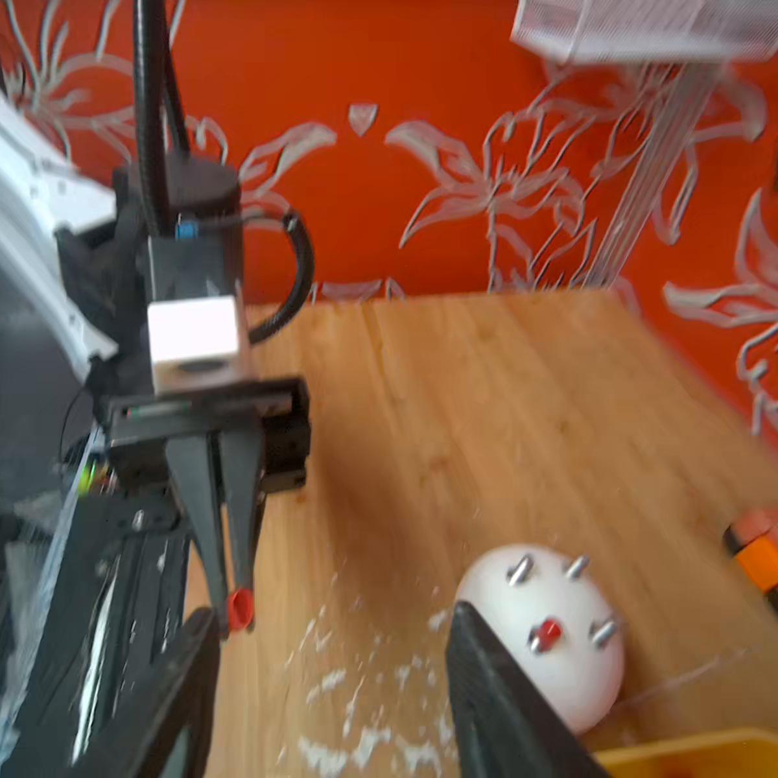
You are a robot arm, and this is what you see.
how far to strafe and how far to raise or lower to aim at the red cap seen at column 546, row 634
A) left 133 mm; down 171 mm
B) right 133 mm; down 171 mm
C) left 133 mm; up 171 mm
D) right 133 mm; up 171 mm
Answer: B
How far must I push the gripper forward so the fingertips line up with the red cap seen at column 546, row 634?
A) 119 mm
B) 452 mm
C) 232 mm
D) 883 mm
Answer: A
